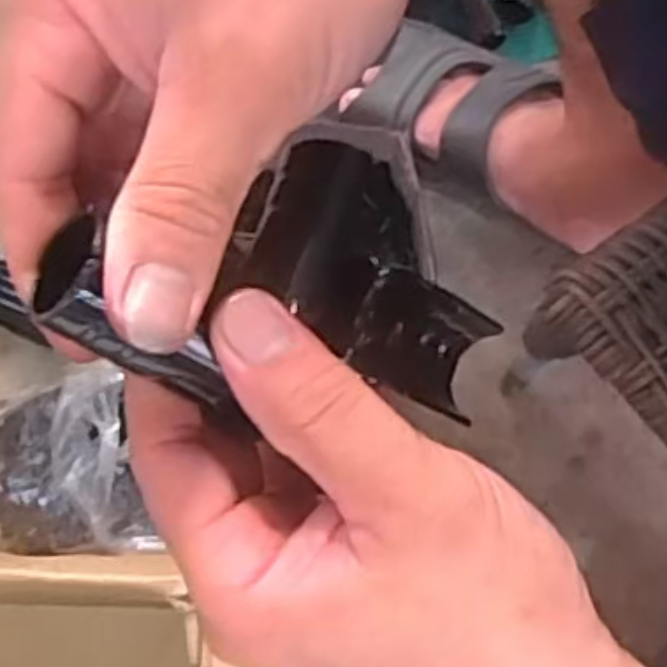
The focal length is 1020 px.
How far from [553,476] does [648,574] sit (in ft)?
0.300

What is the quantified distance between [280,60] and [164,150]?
3.2cm

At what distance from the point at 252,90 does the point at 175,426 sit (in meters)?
0.089

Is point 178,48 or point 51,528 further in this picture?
point 51,528

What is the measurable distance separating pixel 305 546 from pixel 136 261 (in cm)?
8.0

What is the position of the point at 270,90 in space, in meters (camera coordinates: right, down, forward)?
(-0.014, -0.052, 0.222)

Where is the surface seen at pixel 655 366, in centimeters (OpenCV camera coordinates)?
(15.9, 1.7, 51.0)

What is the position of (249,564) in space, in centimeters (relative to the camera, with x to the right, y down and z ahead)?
(-2.1, 5.6, 24.2)

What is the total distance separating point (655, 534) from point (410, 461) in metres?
0.520

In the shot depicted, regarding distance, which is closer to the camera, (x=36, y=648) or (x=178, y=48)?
(x=178, y=48)

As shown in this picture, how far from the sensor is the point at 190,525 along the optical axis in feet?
0.809

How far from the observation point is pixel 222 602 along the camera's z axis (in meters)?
0.240

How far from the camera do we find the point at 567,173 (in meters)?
0.615

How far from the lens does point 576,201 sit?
25.14 inches

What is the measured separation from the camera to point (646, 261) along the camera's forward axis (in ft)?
1.706

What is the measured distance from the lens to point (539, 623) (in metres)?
0.234

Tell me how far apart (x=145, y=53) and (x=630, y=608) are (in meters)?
0.575

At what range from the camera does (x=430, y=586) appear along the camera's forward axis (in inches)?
9.00

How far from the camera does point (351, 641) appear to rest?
0.760ft

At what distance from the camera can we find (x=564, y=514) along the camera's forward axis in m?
0.701
